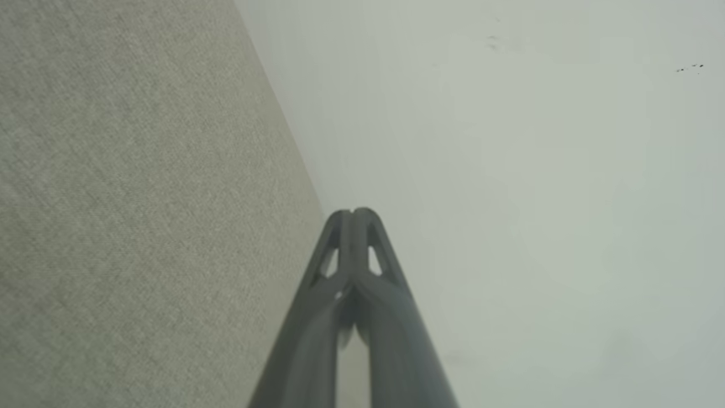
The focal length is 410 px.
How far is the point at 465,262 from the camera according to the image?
0.782 metres

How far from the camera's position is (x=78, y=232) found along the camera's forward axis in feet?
0.546

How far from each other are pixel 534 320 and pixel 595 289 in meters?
0.138

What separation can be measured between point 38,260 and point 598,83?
0.652 m

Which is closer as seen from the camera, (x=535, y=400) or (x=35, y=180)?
(x=35, y=180)

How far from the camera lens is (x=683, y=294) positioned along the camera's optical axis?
2.680 feet

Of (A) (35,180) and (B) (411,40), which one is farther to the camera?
(B) (411,40)

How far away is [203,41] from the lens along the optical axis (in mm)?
289

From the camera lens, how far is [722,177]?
65.5cm

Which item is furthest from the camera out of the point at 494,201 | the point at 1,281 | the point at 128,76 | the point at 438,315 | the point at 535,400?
the point at 535,400

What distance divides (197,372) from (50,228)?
4.17 inches

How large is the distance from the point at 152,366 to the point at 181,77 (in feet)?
0.537

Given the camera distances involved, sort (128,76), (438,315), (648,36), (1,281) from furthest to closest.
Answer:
(438,315)
(648,36)
(128,76)
(1,281)

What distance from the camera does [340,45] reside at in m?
0.558

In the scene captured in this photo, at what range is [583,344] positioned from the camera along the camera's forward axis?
36.14 inches

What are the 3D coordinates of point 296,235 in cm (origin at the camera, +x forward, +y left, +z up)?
(37.3, 6.0, -2.8)

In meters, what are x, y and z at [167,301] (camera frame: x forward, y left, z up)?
(0.208, 0.097, -0.048)

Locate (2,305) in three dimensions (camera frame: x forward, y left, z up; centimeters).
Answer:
(13.7, 12.0, -3.4)

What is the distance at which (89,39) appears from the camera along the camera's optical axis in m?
0.186

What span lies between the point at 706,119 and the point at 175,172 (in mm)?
732

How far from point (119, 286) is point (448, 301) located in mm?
742

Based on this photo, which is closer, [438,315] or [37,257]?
[37,257]

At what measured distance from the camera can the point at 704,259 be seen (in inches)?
29.97
